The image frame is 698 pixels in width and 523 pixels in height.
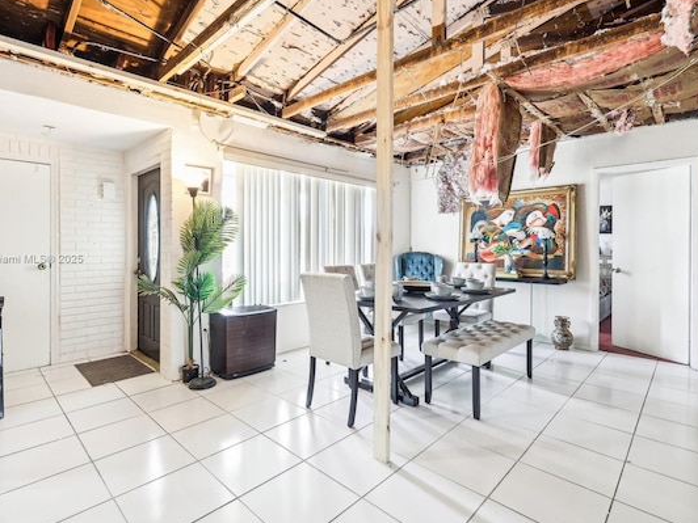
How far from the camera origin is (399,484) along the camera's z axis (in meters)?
1.97

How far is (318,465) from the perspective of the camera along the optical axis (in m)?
2.12

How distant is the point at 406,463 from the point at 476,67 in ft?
8.72

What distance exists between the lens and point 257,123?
3853 mm

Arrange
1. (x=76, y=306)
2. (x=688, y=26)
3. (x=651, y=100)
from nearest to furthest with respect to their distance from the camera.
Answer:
(x=688, y=26) → (x=651, y=100) → (x=76, y=306)

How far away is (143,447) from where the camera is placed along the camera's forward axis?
2.27 metres

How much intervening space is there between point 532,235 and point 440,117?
2.18 metres

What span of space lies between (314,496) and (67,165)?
401 cm

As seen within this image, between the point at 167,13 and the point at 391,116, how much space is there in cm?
177

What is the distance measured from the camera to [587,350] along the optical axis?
449 cm

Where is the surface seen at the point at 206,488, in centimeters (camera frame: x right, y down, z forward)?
(-75, 119, 191)

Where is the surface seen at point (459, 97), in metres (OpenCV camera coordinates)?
(1.04, -1.55, 3.52)

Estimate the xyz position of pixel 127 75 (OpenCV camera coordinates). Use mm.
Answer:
(-1678, -1413, 2718)

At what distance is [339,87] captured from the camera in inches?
128

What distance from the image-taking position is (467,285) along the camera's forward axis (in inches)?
139

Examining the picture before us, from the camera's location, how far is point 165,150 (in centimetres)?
339

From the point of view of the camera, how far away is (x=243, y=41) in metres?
2.85

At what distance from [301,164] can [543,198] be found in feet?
10.2

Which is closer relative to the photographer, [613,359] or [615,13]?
[615,13]

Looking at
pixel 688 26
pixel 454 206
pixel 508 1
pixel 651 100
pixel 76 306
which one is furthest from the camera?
pixel 454 206

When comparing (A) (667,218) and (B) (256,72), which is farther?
(A) (667,218)

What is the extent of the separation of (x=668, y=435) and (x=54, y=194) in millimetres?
5583

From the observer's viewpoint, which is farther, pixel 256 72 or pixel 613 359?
pixel 613 359
